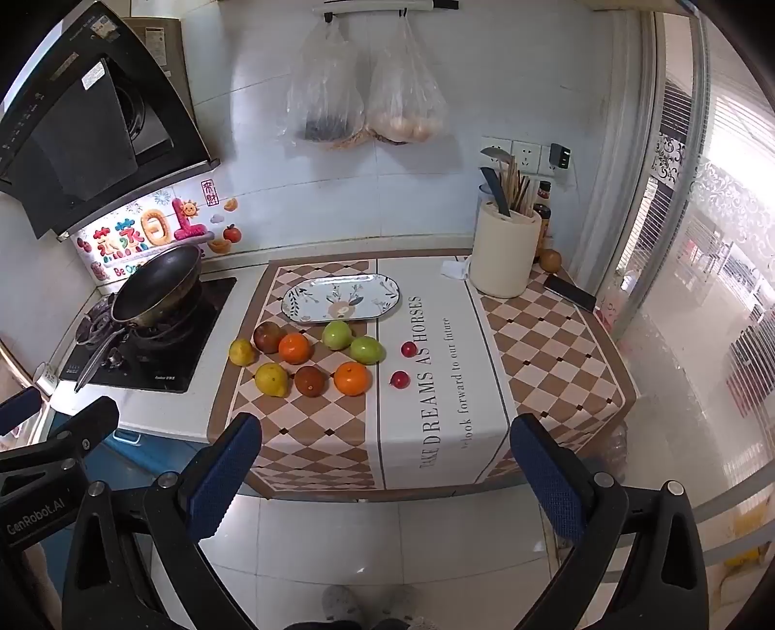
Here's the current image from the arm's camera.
i need the depth for the oval plate @ [367, 296]
[A] 705 mm
[B] 189 mm
[C] 365 mm
[D] 1360 mm
A
Not the pixel distance, the real one: how far is the black wok @ [157, 287] from the dark brown fruit @ [310, 381]?
[A] 277 mm
[B] 606 mm
B
Is the breadth of the dark brown fruit @ [310, 381] smaller than 30 mm?
[A] No
[B] Yes
A
what's the real distance the black phone @ [585, 300] to the oval plate @ [367, 296]
[A] 574 mm
[B] 307 mm
A
